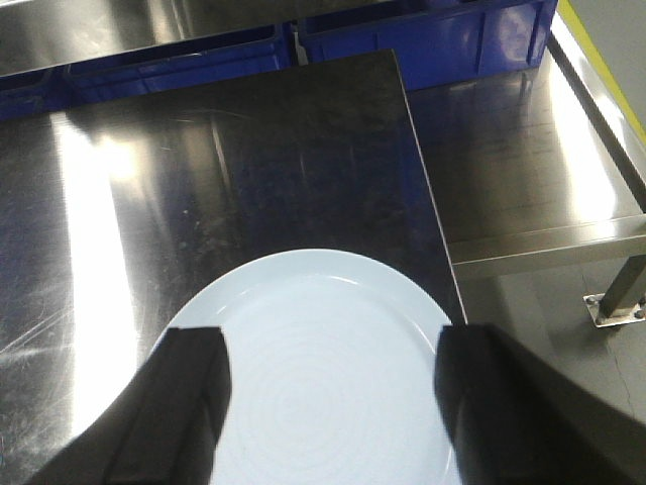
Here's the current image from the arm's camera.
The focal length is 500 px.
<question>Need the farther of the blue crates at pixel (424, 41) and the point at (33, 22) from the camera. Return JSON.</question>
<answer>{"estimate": "blue crates at pixel (424, 41)"}</answer>
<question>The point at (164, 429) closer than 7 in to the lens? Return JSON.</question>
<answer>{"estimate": true}</answer>
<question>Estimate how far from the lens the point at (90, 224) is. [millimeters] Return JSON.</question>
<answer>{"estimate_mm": 386}</answer>
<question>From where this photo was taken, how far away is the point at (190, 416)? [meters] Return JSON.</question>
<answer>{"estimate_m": 0.087}</answer>
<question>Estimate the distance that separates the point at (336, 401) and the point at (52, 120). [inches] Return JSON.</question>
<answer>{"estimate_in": 14.9}</answer>
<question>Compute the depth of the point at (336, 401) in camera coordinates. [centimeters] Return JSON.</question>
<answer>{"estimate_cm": 27.2}</answer>
